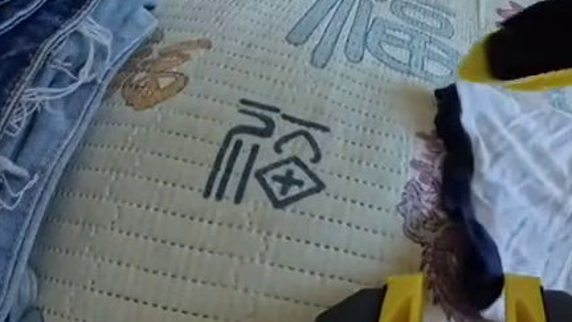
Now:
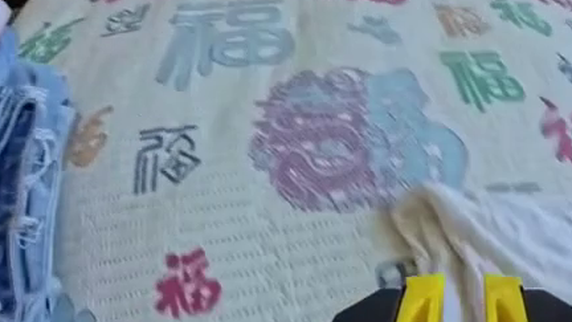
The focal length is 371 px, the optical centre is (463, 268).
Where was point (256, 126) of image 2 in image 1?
[413, 167]
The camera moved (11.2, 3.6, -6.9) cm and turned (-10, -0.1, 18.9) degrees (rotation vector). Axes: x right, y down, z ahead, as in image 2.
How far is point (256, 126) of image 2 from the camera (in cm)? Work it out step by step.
Match in image 1: (413, 167)
Lens distortion: too large to triangulate
Depth by eye ≈ 24.5 cm
